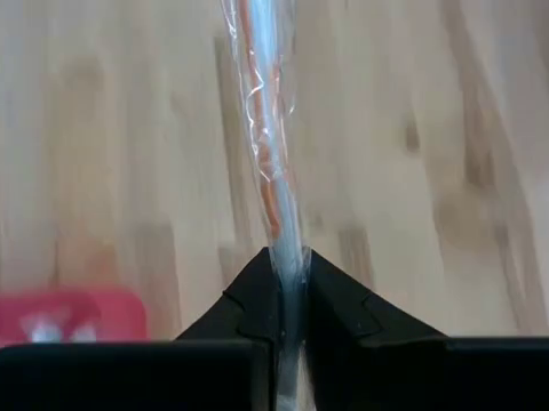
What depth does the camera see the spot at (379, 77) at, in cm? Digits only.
26.0
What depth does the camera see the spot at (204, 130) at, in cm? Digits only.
26.5
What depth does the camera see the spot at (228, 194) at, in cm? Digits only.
25.9
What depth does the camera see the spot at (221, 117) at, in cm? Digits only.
26.5
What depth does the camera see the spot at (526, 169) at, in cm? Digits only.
24.5
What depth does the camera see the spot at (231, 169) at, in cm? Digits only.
26.0
